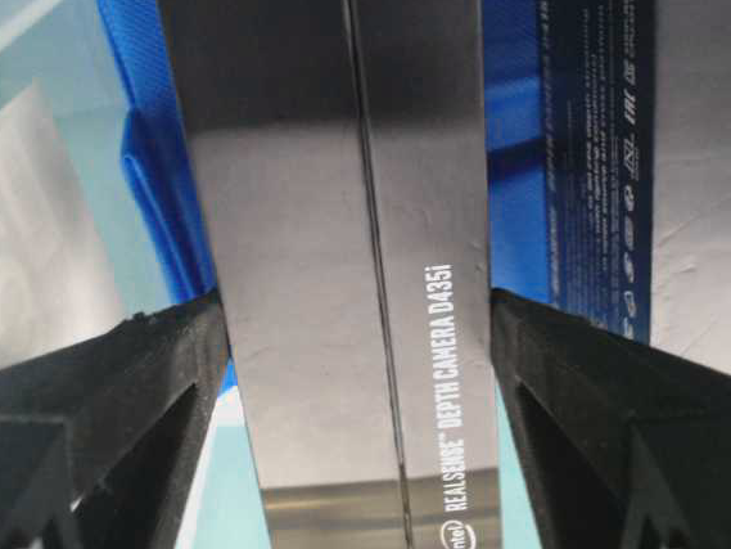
depth at pixel (x=625, y=356) ... 115 mm
nearer item, pixel (x=362, y=451) vs pixel (x=474, y=55) ... Pixel (x=474, y=55)
measured depth of pixel (x=364, y=131) ... 135 mm
lens-to-pixel (x=88, y=232) distance ... 159 mm
range pixel (x=88, y=232) to pixel (x=625, y=356) ... 102 mm
pixel (x=149, y=120) depth estimate ... 185 mm
measured depth of pixel (x=314, y=516) ... 167 mm
